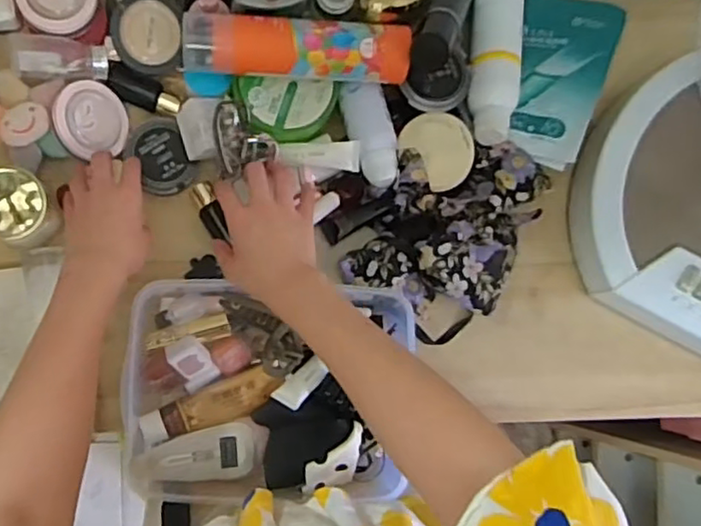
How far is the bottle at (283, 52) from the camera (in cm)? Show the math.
Endpoints: (181, 40), (410, 56)
Real size ≈ 20.5 cm
Size in pixels = sqrt((410 - 181)^2 + (56 - 40)^2) = 230 px
Focal length ≈ 650 px
Distance = focal length * real size / size in pixels = 650 * 20.5 / 230 = 57.9 cm
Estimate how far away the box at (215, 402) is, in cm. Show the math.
Endpoints: (126, 347), (415, 347)
Real size ≈ 27.3 cm
Size in pixels = 415 - 126 = 289 px
Distance = focal length * real size / size in pixels = 650 * 27.3 / 289 = 61.4 cm
